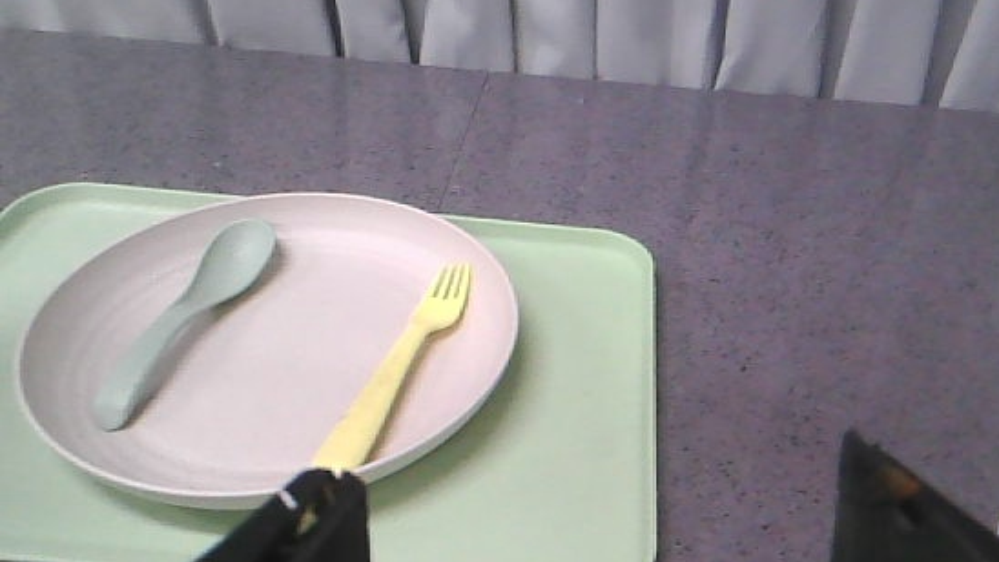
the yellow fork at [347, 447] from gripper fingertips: 11.6 inches
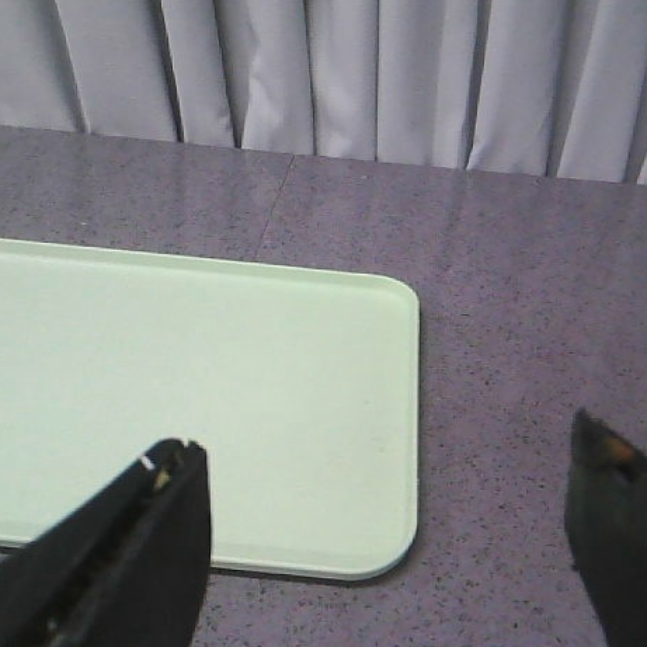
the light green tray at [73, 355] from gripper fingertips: 15.4 inches
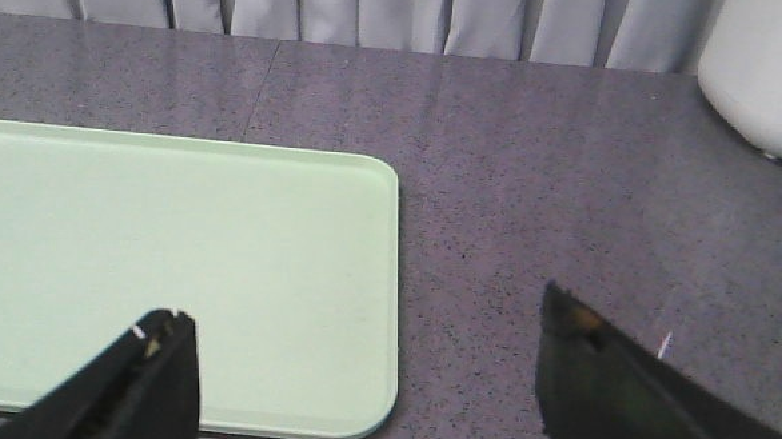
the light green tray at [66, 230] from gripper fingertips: 15.5 inches
